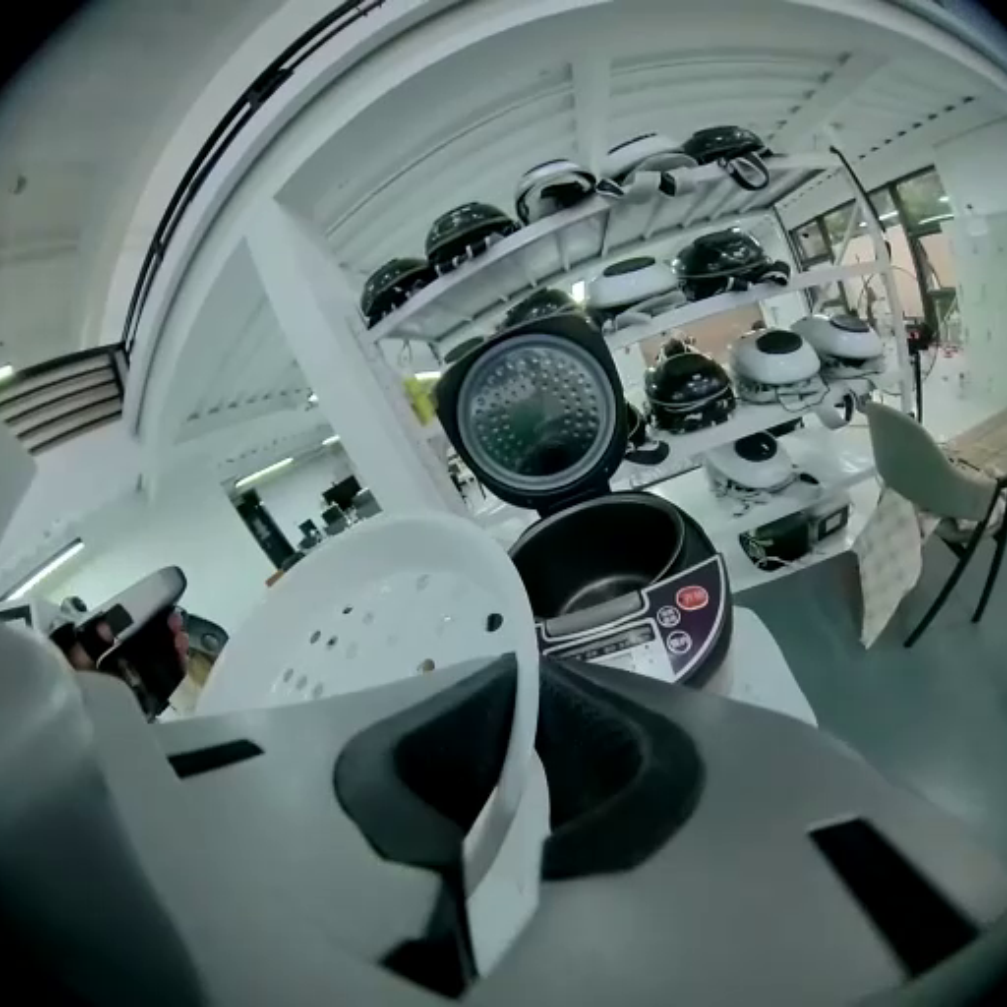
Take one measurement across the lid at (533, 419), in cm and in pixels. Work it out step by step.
Actual size ≈ 26.5 cm
Edges: (454, 448), (621, 387)
Size in pixels = √((621 − 454)² + (448 − 387)²) = 178 px
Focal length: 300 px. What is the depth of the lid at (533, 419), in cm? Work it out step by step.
Depth = focal length × actual size ÷ size in pixels = 300 × 26.5 ÷ 178 = 44.7 cm
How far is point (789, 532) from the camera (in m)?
1.17
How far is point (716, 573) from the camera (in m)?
0.21
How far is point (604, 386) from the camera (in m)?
0.40
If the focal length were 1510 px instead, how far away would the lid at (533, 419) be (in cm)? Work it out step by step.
Depth = focal length × actual size ÷ size in pixels = 1510 × 26.5 ÷ 178 = 224.8 cm
